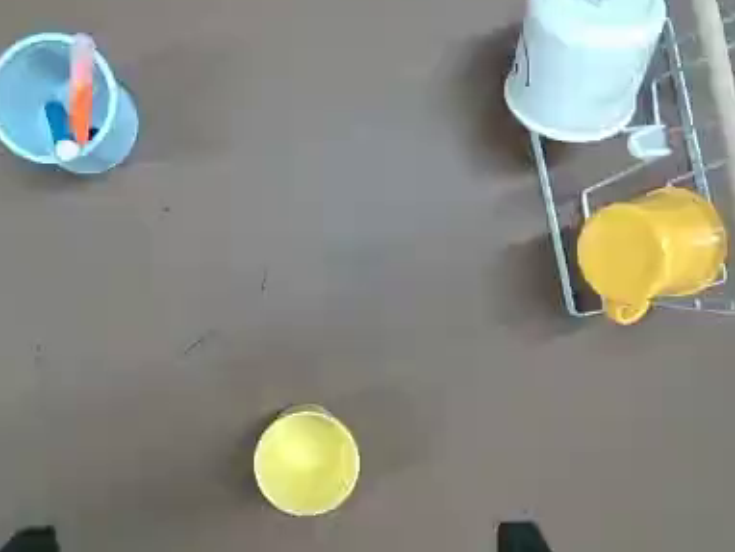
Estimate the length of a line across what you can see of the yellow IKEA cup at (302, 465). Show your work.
Physical size ≈ 8.2 cm
Edge pixels: (267, 501), (343, 425)
Size in the image = √((343 - 267)² + (501 - 425)²) = 107 px
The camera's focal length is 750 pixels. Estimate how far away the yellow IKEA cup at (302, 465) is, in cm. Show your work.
Depth = focal length × physical size / size in the image = 750 × 8.2 / 107 = 57.5 cm
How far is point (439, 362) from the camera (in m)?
0.622
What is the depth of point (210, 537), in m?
0.621
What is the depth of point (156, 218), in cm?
61.4
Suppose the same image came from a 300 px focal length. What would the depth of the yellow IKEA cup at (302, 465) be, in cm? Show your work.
Depth = focal length × physical size / size in the image = 300 × 8.2 / 107 = 23.0 cm
